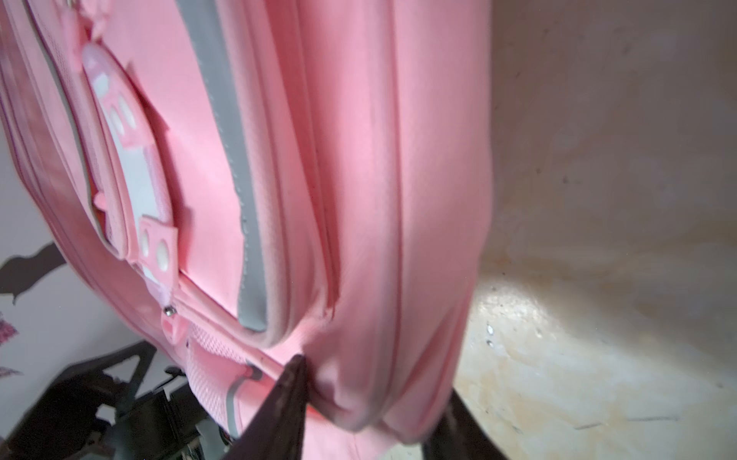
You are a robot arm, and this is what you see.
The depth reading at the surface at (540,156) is 9.9 centimeters.
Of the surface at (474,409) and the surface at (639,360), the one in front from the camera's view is the surface at (639,360).
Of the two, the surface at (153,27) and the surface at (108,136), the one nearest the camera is the surface at (153,27).
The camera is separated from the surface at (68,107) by 15.3 centimeters.
